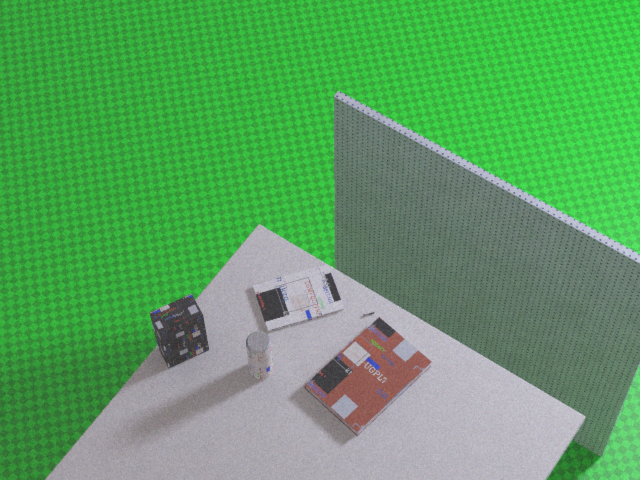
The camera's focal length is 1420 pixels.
The straight-line distance between the book at (368, 376) and the can at (259, 355) is 0.25 m.
The estimated distance from the spot at pixel (85, 5) to the spot at pixel (86, 184) is 0.73 m.
The camera is separated from the book at (368, 376) by 3.09 m.
